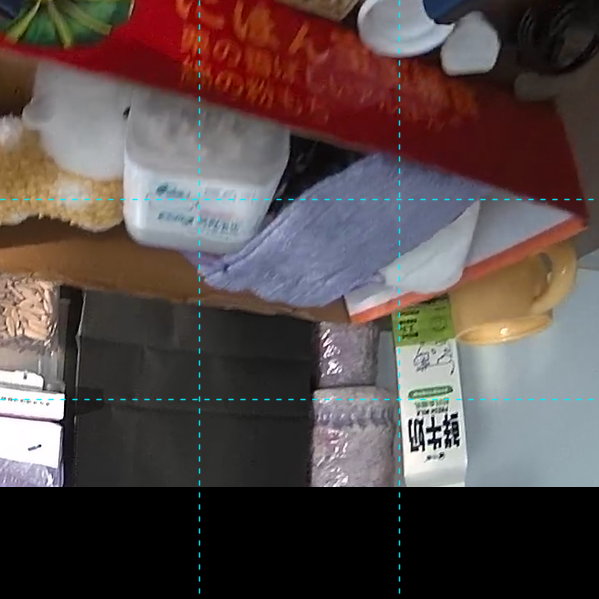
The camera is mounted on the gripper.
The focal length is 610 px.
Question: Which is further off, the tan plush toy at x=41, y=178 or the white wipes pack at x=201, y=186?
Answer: The tan plush toy.

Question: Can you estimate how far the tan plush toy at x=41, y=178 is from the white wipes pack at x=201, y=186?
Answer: Approximately 3.9 in.

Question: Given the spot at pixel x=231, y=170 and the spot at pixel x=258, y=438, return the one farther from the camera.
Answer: The spot at pixel x=258, y=438.

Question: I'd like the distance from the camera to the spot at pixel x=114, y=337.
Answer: Approximately 22.7 in.

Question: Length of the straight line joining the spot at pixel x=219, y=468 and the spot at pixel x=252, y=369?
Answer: Approximately 4.4 in.

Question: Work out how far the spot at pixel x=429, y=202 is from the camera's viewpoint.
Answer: Approximately 10.6 in.

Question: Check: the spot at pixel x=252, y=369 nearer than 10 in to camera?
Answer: No.

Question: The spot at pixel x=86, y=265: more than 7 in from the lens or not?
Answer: Yes.

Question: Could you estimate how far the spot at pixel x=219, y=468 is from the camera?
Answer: Approximately 23.5 in.

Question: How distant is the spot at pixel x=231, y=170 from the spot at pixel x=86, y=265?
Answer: Approximately 7.6 in.

